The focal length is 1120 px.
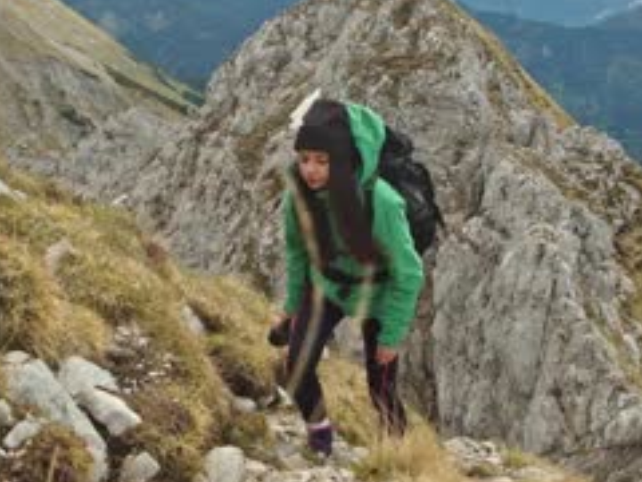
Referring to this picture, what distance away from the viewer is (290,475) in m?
11.6

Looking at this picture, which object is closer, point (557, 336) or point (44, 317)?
point (44, 317)

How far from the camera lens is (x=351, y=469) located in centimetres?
1210

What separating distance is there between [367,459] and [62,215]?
21.0ft

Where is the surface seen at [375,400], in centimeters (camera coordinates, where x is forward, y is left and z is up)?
(1267, -61, -179)

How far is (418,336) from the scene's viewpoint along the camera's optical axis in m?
75.7

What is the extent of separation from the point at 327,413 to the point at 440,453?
5.37 ft

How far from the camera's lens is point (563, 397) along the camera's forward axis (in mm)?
65450

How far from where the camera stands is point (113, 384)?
1150 centimetres

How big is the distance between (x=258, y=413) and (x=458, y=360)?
200ft

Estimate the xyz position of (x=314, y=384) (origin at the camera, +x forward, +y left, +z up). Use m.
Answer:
(12.41, 0.08, -1.58)

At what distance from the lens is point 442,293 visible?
75999mm

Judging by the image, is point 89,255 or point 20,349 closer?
point 20,349

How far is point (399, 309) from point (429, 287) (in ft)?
221

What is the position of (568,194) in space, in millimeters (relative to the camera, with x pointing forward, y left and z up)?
(77898, -16916, 3200)

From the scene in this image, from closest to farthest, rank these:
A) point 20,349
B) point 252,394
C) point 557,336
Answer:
point 20,349, point 252,394, point 557,336

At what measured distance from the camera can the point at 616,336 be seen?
68594 mm

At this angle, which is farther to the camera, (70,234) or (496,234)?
(496,234)

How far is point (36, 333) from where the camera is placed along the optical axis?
11.1 meters

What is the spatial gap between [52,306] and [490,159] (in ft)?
231

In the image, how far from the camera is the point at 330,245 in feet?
37.3

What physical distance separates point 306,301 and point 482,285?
206ft

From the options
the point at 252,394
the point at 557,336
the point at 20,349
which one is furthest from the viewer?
the point at 557,336
